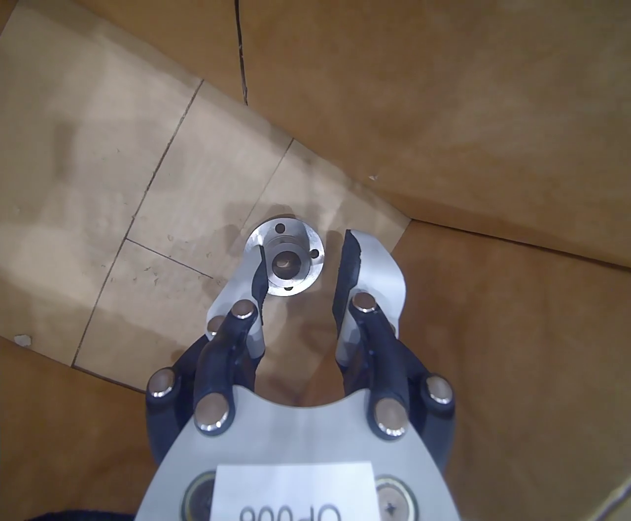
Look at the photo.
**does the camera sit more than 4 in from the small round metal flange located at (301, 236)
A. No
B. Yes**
B

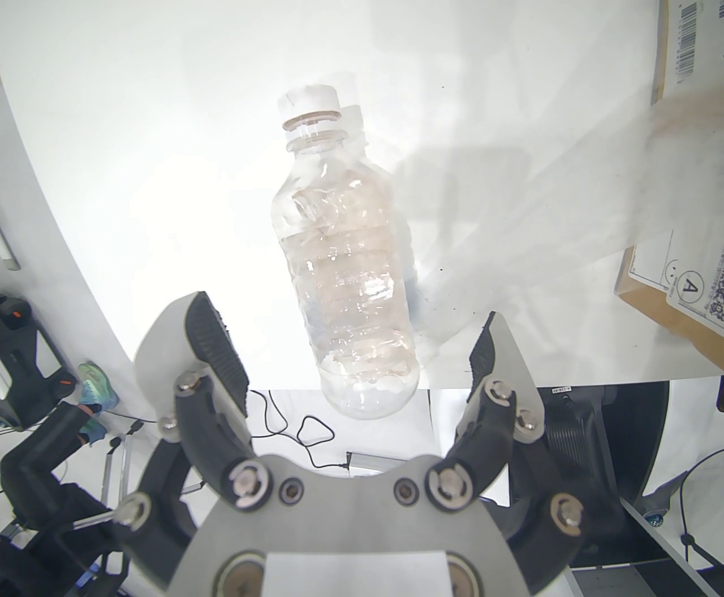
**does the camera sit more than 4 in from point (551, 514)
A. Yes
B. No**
B

